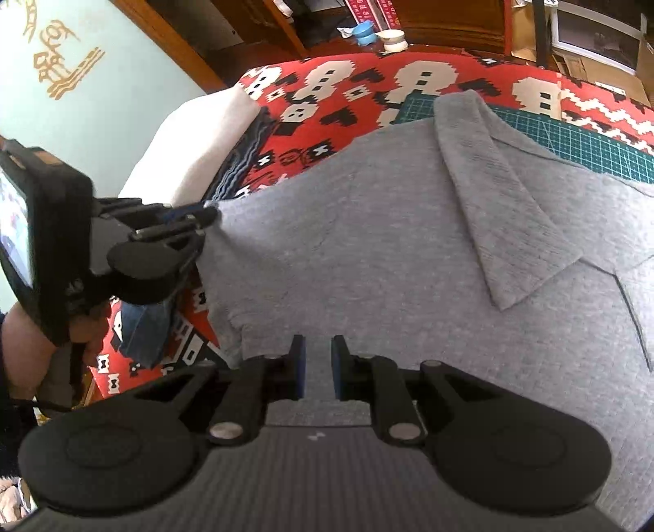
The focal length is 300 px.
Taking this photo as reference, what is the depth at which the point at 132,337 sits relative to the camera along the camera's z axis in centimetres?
25.5

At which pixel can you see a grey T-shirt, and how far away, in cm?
(388, 245), 20.6 cm

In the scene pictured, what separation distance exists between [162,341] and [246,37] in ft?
8.26

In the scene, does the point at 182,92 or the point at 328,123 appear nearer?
the point at 328,123

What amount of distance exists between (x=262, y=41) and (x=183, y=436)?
249.0 centimetres

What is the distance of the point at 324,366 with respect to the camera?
195 millimetres

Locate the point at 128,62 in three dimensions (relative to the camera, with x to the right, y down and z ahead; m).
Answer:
(-0.747, -0.824, 0.827)

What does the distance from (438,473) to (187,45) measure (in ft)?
4.81

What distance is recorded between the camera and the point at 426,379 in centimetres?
7.8

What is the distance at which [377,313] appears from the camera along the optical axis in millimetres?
193

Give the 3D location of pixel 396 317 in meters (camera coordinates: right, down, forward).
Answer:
(0.051, 0.031, 0.186)

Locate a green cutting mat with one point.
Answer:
(572, 139)

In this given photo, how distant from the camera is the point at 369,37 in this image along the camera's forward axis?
3.792ft

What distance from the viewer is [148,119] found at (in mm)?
1020

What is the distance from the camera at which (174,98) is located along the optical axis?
1061mm

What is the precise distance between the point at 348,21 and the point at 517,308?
1.85 metres

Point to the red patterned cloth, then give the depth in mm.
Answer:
(335, 94), 310 mm

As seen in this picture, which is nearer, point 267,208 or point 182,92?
point 267,208

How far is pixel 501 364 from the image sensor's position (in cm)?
14.5
